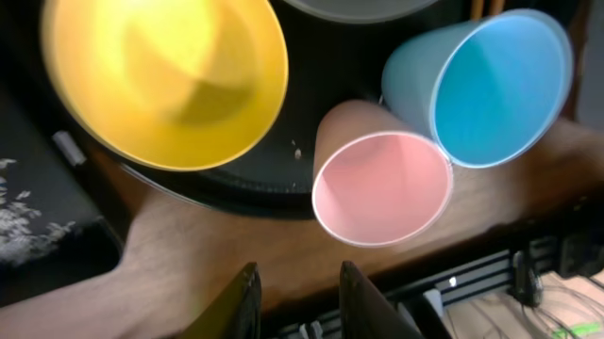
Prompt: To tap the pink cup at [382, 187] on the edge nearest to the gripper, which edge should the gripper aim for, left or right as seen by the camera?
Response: left

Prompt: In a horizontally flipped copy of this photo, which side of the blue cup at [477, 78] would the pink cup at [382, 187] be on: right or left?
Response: right

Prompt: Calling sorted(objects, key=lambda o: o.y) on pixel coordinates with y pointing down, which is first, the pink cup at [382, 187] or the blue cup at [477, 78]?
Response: the blue cup

